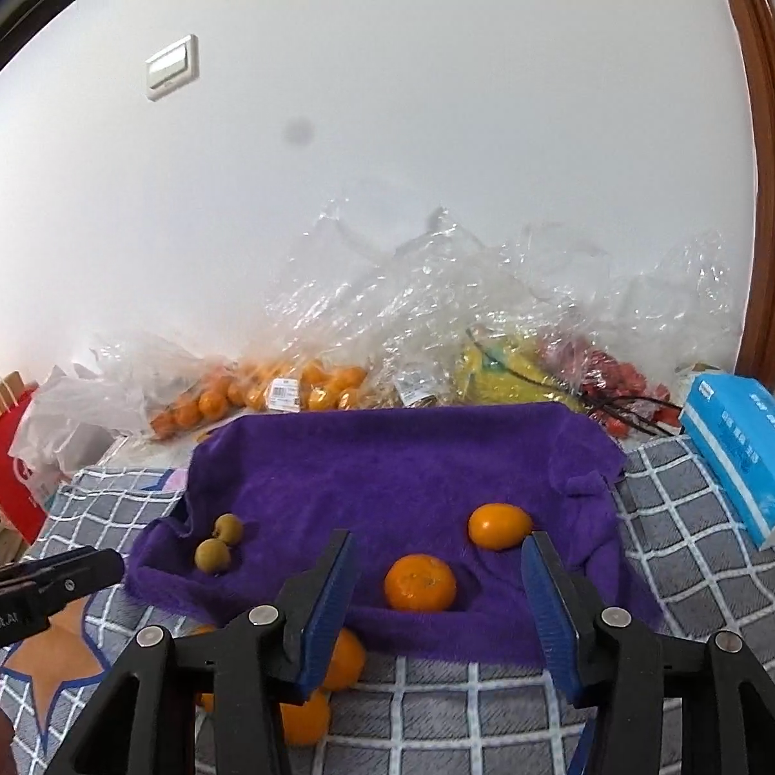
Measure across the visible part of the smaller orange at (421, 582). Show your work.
Real size ≈ 4.3 cm
Opposite edges: (383, 582), (456, 582)
Size in the image = 456 - 383 = 73 px
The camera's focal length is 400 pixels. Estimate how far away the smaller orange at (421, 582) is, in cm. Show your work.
Depth = focal length · real size / size in the image = 400 · 4.3 / 73 = 23.6 cm
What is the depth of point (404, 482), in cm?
33.0
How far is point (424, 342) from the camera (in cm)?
39.8
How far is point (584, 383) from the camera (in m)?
0.367
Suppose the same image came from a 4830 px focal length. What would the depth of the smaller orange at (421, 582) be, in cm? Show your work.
Depth = focal length · real size / size in the image = 4830 · 4.3 / 73 = 284.5 cm
